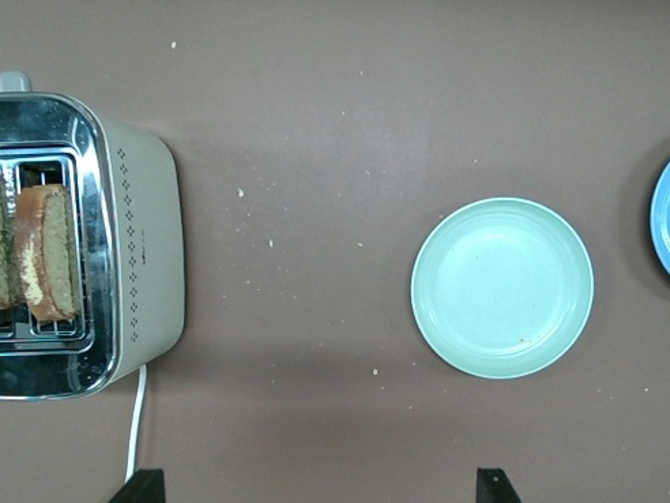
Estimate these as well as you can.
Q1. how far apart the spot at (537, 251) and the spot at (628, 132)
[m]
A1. 0.165 m

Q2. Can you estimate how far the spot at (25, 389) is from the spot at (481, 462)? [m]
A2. 0.472 m

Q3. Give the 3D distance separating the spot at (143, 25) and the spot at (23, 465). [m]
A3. 0.527 m

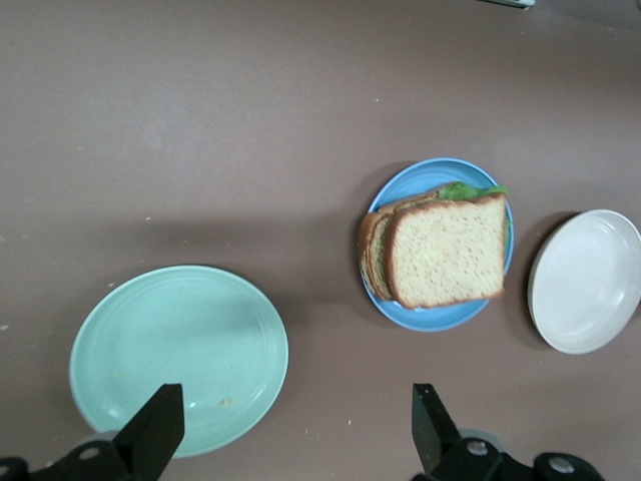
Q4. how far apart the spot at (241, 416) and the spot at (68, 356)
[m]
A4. 0.181 m

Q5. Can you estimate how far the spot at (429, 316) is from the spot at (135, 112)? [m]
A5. 0.381 m

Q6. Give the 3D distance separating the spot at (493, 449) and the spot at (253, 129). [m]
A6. 0.346 m

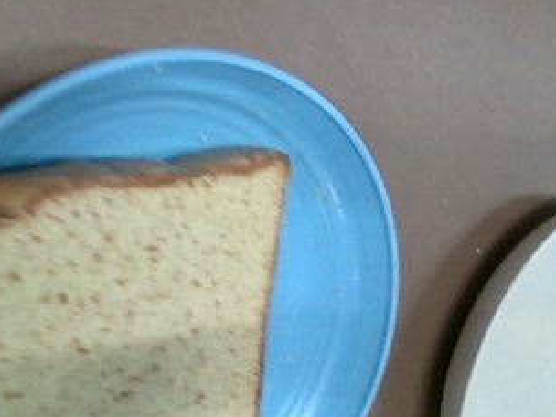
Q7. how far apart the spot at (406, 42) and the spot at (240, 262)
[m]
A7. 0.130 m

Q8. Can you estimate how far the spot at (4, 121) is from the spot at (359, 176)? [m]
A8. 0.132 m

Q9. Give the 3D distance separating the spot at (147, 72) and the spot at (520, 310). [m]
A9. 0.264 m

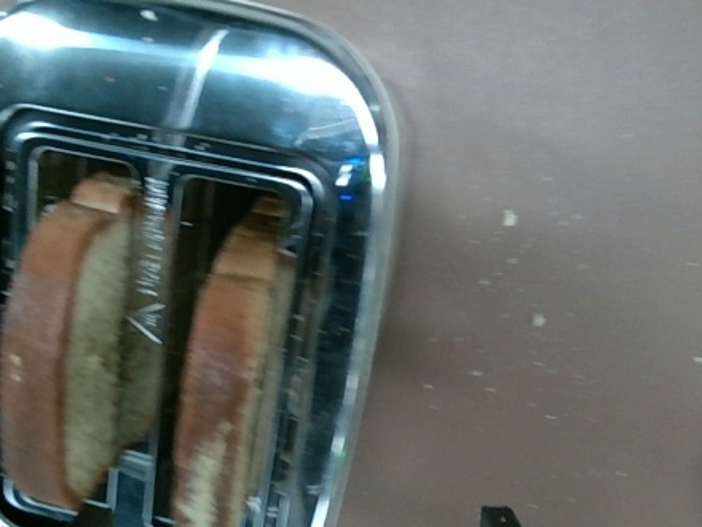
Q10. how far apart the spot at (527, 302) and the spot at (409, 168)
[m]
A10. 0.109 m

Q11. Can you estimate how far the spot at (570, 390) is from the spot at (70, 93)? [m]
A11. 0.326 m

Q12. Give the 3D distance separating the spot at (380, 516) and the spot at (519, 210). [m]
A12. 0.227 m

